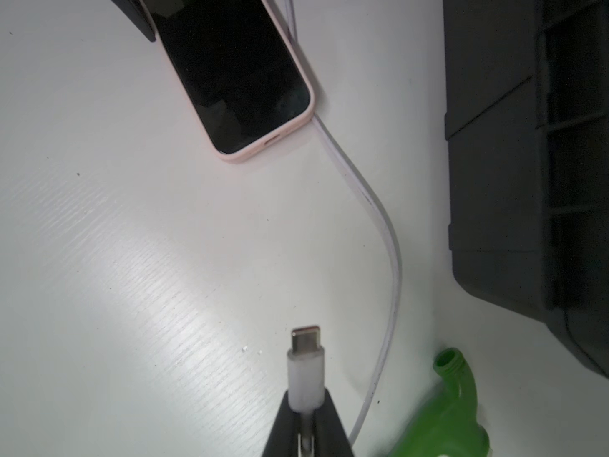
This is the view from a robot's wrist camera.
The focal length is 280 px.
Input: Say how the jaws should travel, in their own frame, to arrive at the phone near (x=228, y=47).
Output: Left by 51 mm; up by 114 mm; forward by 155 mm
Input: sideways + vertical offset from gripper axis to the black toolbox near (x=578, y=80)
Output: Right by 86 mm; up by 92 mm
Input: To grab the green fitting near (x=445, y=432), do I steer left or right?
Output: Right
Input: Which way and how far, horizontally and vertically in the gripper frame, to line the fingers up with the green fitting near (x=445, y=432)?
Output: Right by 85 mm; down by 83 mm
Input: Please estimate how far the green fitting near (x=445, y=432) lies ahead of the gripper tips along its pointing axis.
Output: 44 mm
